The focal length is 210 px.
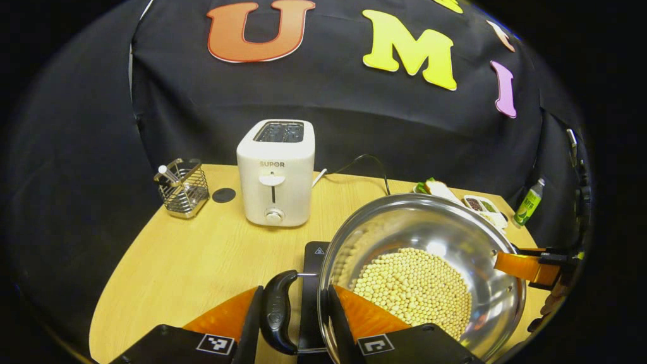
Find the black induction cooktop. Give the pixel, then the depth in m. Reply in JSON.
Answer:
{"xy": [313, 253], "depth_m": 0.251}

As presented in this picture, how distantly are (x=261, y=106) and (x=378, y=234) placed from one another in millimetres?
478

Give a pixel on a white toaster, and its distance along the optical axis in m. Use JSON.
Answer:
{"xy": [275, 171], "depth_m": 0.274}

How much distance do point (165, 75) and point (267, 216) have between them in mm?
579

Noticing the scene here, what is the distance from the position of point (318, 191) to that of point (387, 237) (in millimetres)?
269

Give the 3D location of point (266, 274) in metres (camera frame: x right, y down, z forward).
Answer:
(-0.078, 0.147, 0.248)

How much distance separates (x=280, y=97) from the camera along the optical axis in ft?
1.637

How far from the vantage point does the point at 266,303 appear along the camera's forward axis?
10.1 cm

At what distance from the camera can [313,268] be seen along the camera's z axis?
22.7 centimetres

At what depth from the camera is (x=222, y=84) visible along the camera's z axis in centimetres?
44.8

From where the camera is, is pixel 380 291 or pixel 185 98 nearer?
pixel 380 291

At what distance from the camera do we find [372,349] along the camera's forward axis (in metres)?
0.051

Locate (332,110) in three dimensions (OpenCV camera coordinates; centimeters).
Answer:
(2.8, -22.9, 53.6)

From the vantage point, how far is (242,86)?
0.464 metres

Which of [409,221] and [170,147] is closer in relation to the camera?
[409,221]

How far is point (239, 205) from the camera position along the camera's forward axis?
37.7 cm

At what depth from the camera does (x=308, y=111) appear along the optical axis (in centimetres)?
52.9

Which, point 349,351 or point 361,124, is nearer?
point 349,351

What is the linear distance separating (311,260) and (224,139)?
0.478m

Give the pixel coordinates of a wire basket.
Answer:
[183,187]
